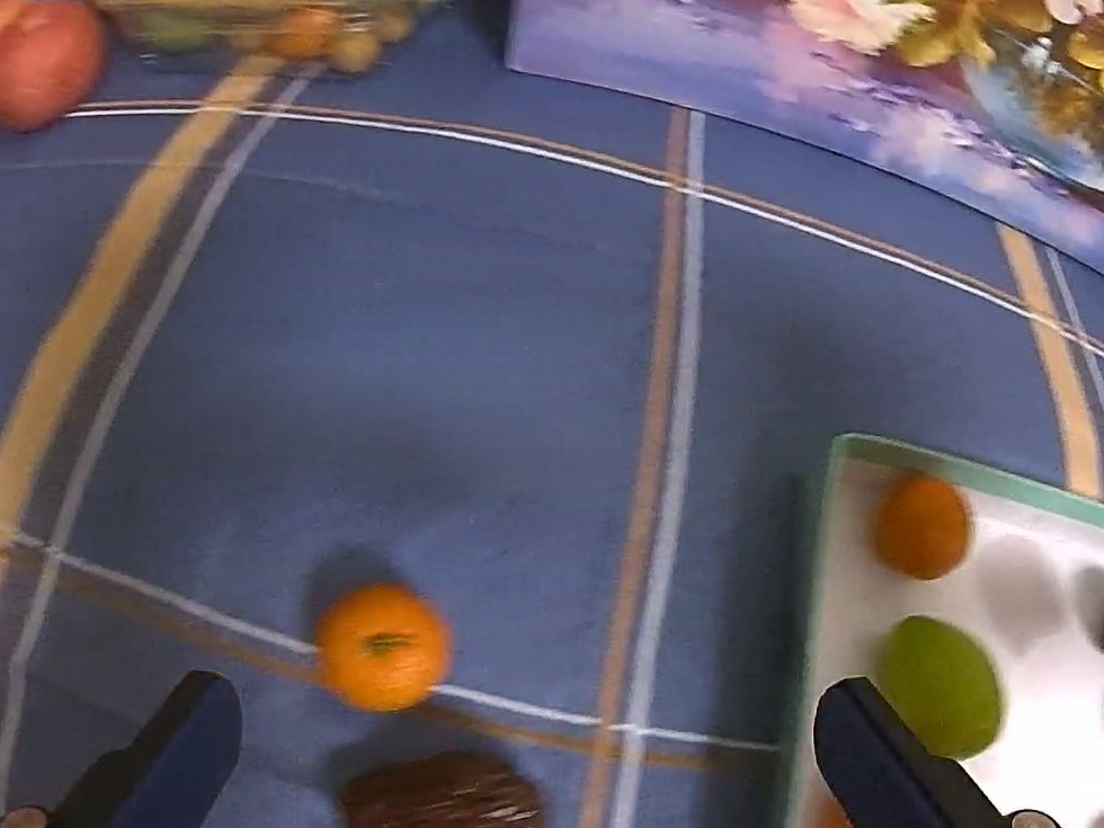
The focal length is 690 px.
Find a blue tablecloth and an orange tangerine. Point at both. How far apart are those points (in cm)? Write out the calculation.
Blue tablecloth: at (397, 356), depth ~ 24.0 cm
Orange tangerine: at (385, 647), depth ~ 17.8 cm
Difference in the image plane ~ 8.8 cm
Depth difference = 24.0 - 17.8 = 6.2 cm
Distance = sqrt(difference in the image plane**2 + depth difference**2) = sqrt(8.8**2 + 6.2**2) = 10.8 cm
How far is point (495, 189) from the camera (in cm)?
27.6
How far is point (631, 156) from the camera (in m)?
0.294
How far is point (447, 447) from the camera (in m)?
0.229
